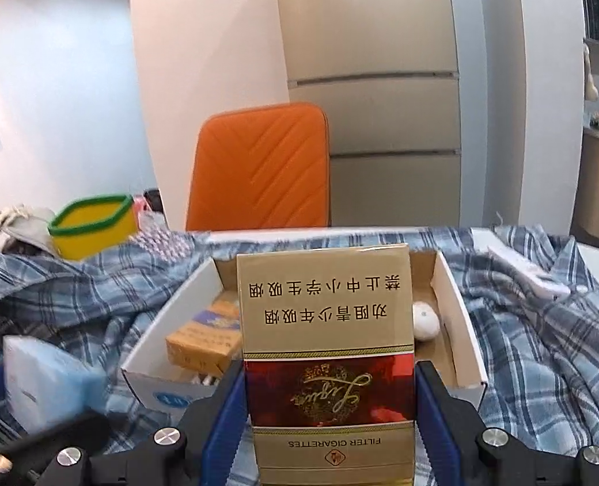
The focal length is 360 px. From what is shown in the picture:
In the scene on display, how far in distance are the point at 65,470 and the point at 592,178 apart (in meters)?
1.518

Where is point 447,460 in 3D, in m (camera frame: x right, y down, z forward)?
(0.034, 0.051, 0.066)

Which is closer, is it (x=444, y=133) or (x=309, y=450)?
(x=309, y=450)

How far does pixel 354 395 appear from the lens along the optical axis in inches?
3.96

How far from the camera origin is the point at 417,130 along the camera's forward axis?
995mm

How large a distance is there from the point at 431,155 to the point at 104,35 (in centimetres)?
316.7

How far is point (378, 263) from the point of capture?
0.340 ft

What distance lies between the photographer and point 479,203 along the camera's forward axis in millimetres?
1566

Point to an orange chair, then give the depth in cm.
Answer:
(261, 164), 71.2 cm

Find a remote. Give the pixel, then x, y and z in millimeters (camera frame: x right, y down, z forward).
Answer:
[526, 271], at (218, 23, 291)

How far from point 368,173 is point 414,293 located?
80.6 centimetres

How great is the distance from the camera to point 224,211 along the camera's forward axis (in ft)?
2.564

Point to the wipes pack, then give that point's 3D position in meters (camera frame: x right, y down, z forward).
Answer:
(44,383), at (-0.092, 0.046, 0.093)

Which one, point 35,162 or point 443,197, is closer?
point 443,197

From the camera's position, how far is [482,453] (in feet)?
0.203

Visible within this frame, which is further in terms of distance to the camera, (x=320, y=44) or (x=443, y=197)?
(x=443, y=197)

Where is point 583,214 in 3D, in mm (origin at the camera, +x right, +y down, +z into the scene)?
(1125, -145, 1081)

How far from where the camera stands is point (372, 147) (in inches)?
41.34

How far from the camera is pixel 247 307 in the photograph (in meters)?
0.109

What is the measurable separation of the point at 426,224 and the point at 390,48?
58.3 cm
